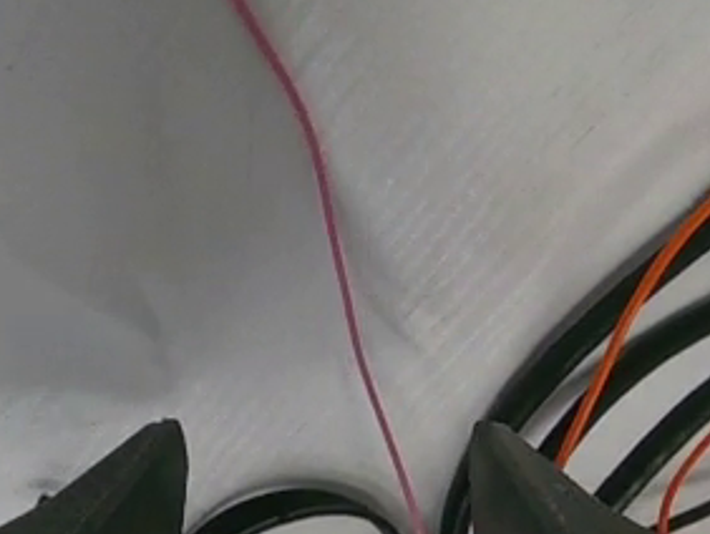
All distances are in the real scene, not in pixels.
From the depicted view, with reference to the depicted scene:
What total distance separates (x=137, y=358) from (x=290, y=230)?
3.1 centimetres

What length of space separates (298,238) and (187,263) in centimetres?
1.8

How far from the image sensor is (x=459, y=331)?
17.3cm

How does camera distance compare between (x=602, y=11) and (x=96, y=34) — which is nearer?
(x=96, y=34)

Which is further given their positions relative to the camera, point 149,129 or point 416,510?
point 416,510

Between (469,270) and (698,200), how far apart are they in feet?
0.152

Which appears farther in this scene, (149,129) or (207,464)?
(207,464)

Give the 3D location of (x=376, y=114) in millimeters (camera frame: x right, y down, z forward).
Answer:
(2, -22, 149)

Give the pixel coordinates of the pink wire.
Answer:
[300,109]

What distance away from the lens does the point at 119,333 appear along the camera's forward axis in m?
0.148

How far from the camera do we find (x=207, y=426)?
0.162 meters

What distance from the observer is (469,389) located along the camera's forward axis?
0.180 metres

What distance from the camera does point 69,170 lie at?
0.443ft

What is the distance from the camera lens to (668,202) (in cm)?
17.9

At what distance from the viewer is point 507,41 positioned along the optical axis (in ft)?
0.499

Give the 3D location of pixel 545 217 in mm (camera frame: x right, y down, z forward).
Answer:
(31, -8, 169)

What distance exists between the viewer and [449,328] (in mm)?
172

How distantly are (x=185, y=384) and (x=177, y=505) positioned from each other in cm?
2.3
